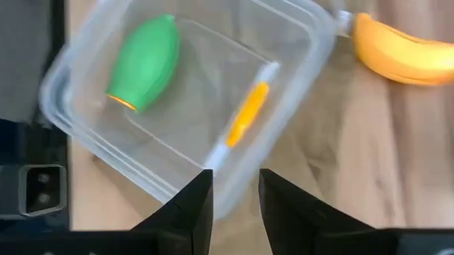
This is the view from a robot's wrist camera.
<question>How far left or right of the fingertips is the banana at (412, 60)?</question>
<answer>That's 0.146 m to the right.</answer>
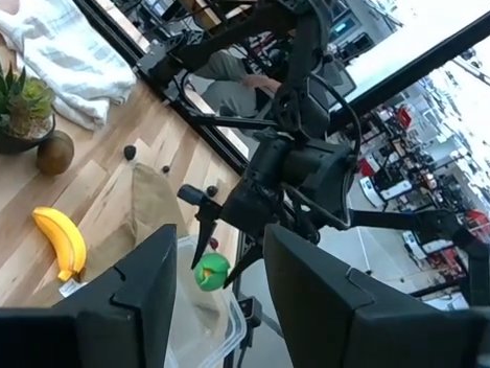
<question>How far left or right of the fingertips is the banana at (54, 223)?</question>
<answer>That's 0.188 m to the left.</answer>
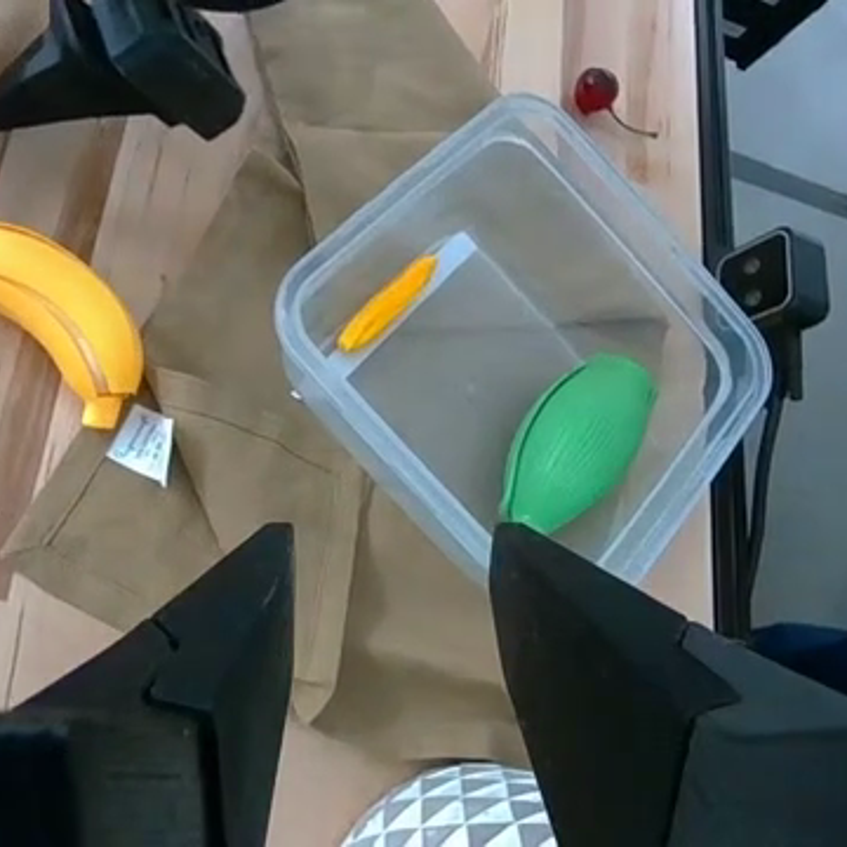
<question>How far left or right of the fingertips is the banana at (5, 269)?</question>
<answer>That's 0.133 m to the left.</answer>
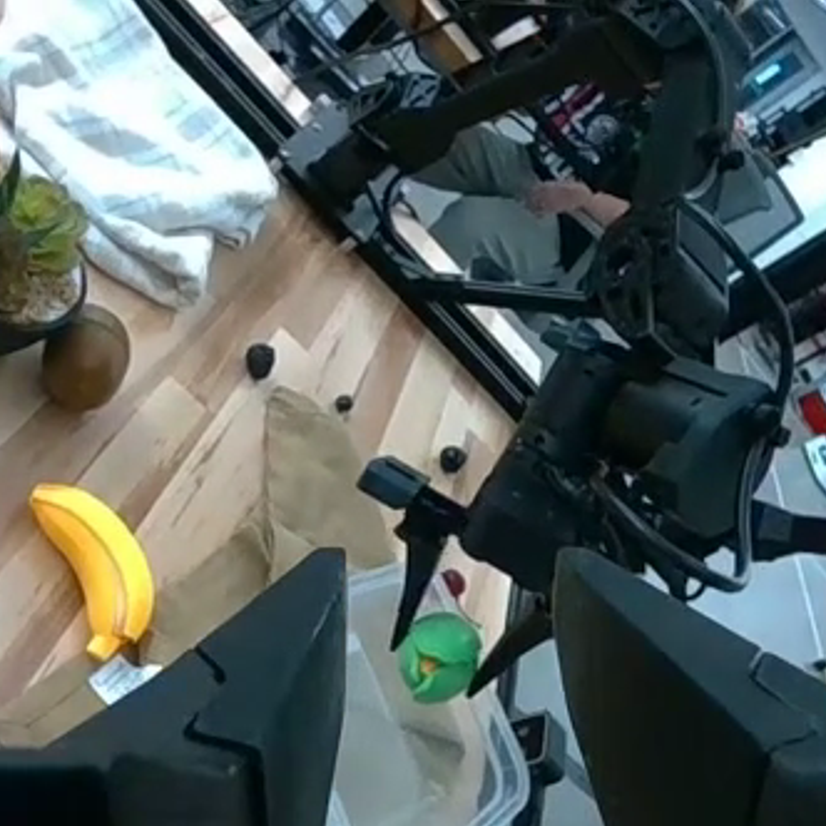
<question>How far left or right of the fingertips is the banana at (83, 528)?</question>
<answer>That's 0.174 m to the left.</answer>
